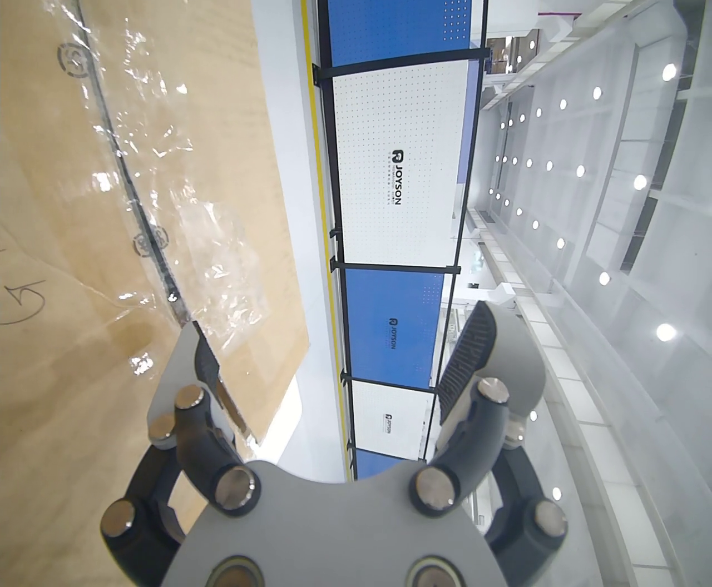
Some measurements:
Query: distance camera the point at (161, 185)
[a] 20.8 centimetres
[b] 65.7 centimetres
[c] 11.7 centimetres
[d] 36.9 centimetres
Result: c
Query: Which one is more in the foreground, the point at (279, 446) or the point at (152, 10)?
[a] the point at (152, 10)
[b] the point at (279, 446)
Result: a
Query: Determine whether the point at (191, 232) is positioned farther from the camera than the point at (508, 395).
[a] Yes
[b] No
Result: a
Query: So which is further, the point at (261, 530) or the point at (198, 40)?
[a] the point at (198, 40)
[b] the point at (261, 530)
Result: a
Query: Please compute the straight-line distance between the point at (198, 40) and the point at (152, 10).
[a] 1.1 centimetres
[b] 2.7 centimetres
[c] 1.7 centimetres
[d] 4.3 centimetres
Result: b
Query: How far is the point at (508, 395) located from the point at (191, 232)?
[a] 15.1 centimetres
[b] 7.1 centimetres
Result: a
